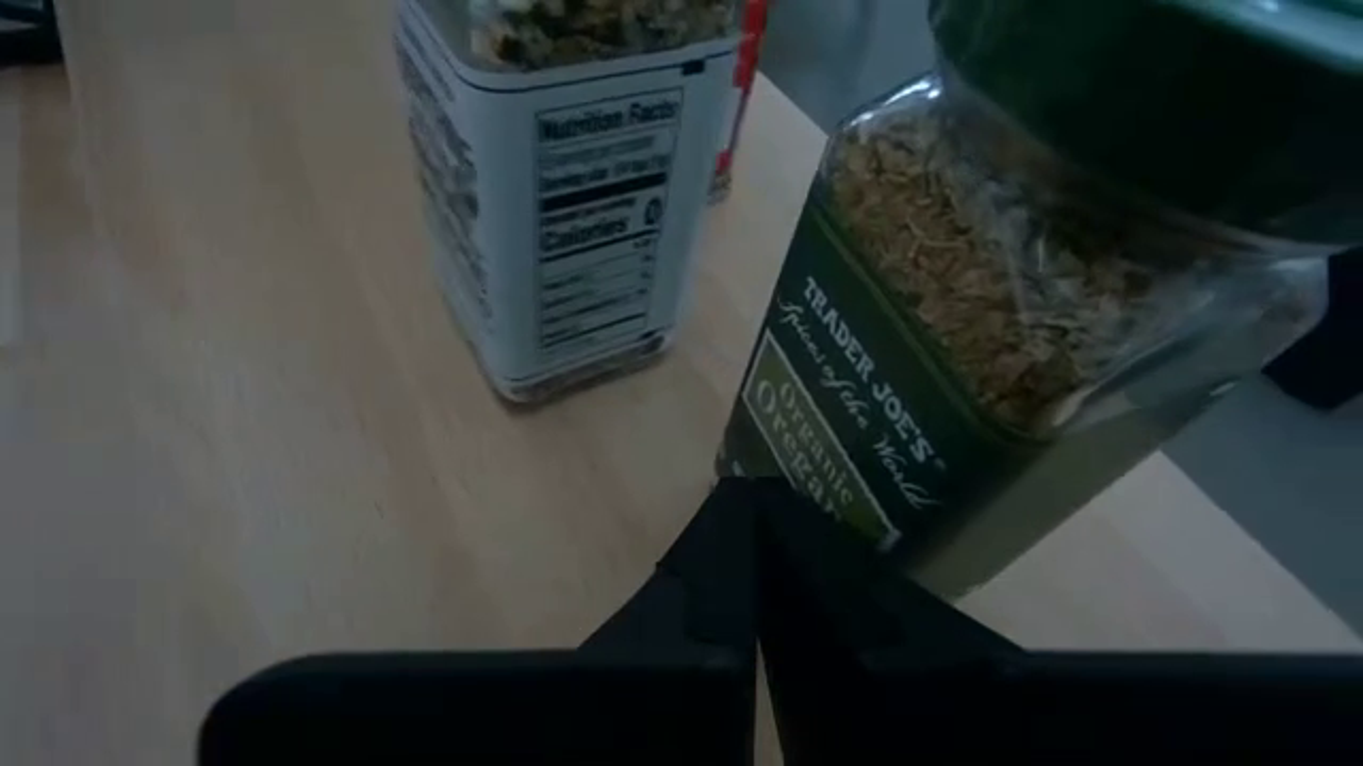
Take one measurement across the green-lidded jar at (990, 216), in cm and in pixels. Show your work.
True span ≈ 4.8 cm
Edges: (837, 132), (1261, 364)
Span in pixels = √((1261 - 837)² + (364 - 132)²) = 483 px
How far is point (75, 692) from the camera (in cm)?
22.4
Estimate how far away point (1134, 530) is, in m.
0.149
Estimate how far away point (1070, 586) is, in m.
0.138
